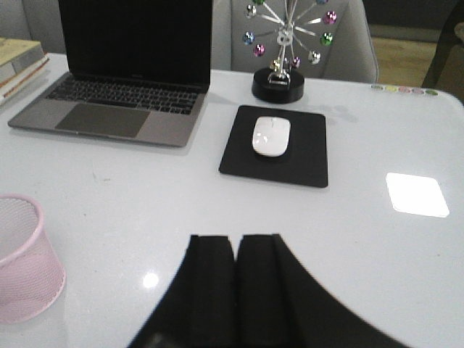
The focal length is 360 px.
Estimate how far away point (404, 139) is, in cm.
52.4
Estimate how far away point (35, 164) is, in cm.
47.3
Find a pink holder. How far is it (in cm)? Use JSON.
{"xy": [24, 259], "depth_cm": 26.7}
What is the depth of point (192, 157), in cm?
47.9
